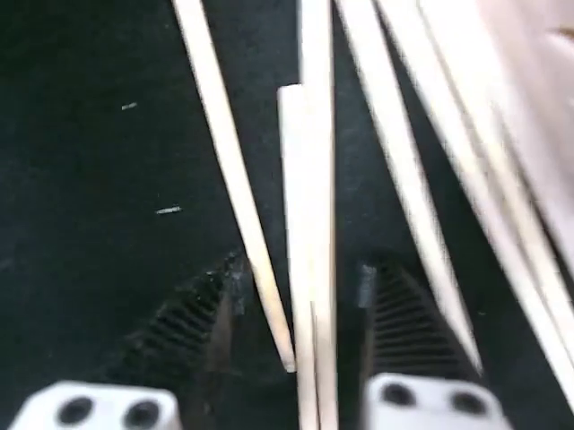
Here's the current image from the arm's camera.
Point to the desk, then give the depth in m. (91, 179), 0.110 meters
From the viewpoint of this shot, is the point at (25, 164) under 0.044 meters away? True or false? false
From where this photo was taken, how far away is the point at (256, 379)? 0.131 meters or so.
